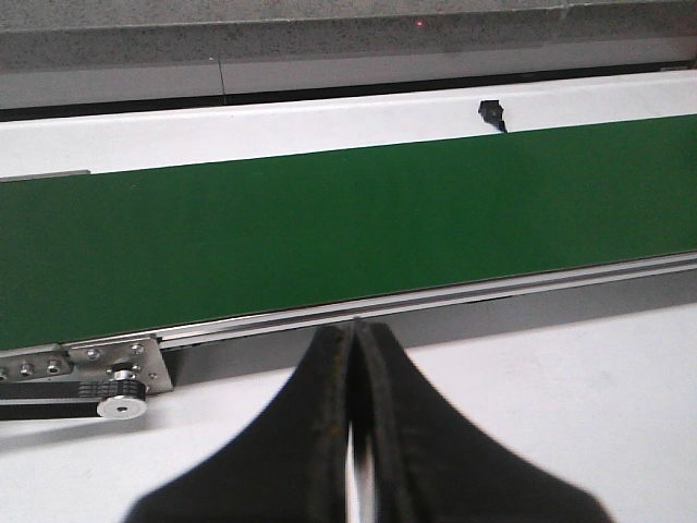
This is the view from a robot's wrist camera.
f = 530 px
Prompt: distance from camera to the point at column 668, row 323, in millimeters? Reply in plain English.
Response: The distance between the lens and the point at column 668, row 323 is 420 mm.

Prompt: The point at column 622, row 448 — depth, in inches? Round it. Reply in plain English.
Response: The point at column 622, row 448 lies at roughly 14 in from the camera.

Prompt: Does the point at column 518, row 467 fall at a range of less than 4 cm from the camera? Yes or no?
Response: No

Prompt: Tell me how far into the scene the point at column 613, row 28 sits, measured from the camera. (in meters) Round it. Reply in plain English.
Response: Along the camera's viewing axis, the point at column 613, row 28 is 0.61 m out.

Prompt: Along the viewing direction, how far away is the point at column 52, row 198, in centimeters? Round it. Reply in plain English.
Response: From the lens, the point at column 52, row 198 is about 39 cm away.

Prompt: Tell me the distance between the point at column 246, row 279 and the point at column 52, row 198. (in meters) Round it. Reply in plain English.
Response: The vector from the point at column 246, row 279 to the point at column 52, row 198 has a length of 0.16 m.

